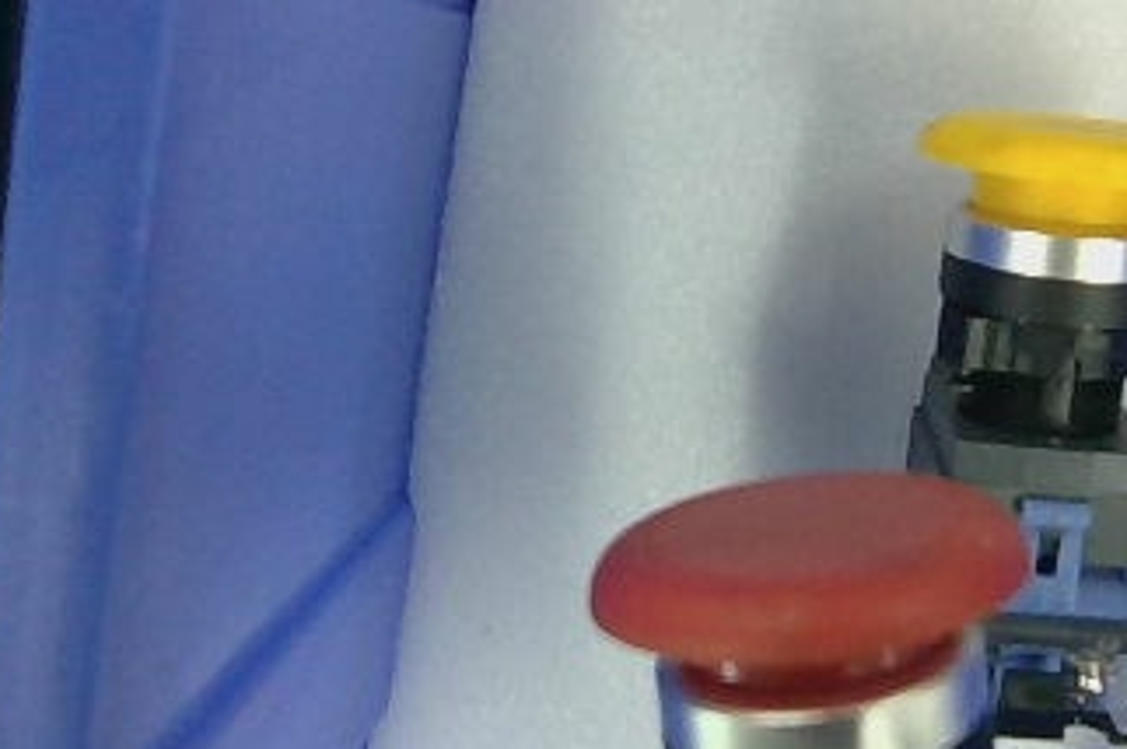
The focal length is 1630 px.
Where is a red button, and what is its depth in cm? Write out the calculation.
Position in the image: (775, 579)
Endpoints: (591, 592), (1027, 557)
Size in the image = √((1027 - 591)² + (592 - 557)²) = 437 px
Real size ≈ 4.2 cm
Distance = focal length · real size / size in the image = 1630 · 4.2 / 437 = 15.7 cm
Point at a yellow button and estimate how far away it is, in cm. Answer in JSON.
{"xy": [1083, 176], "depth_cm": 19.5}
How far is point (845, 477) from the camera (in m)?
0.17
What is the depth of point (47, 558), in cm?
13.1
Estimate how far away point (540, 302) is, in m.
0.24
